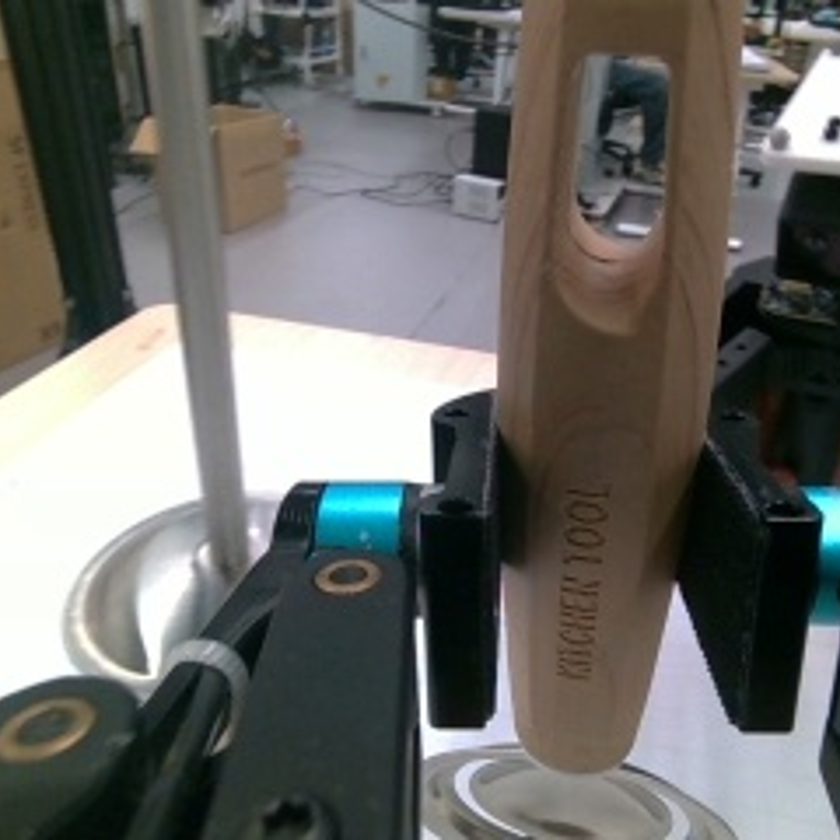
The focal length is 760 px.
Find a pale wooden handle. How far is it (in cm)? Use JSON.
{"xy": [610, 306], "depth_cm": 8.7}
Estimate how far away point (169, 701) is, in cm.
6.2
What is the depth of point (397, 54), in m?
4.53
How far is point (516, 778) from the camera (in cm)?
29.1
